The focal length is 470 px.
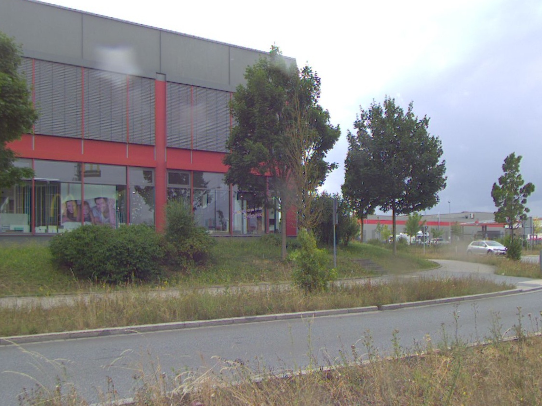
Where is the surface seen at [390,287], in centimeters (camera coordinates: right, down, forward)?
(323, 223, 1302)

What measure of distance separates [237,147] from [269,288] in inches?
445

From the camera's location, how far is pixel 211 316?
9398 millimetres

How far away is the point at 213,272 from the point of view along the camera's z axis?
1716cm

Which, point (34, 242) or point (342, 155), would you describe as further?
point (342, 155)

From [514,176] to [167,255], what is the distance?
68.6 ft

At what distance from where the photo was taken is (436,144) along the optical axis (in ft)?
84.3

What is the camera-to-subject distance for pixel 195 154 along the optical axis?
85.9 feet

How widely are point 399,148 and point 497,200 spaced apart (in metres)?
8.65

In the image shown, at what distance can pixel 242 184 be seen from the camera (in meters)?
20.5

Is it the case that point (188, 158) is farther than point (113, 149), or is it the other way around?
point (188, 158)

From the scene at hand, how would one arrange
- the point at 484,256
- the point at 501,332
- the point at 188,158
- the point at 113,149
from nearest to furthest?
the point at 501,332 → the point at 113,149 → the point at 188,158 → the point at 484,256

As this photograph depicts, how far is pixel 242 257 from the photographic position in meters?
20.1

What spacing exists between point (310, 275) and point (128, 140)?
15141 mm

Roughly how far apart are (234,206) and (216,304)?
18.5 meters

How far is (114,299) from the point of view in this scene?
30.4ft

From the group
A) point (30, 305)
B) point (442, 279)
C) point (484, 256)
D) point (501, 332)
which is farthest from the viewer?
point (484, 256)

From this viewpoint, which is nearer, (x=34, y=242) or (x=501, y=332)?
(x=501, y=332)

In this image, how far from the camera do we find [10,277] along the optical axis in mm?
13850

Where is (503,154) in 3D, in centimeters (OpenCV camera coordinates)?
(1309, -261, 2809)

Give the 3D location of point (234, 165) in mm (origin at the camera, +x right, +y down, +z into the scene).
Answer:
(-1605, -1527, 20385)

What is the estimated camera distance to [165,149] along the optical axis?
25251 mm

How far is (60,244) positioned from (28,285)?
161 centimetres
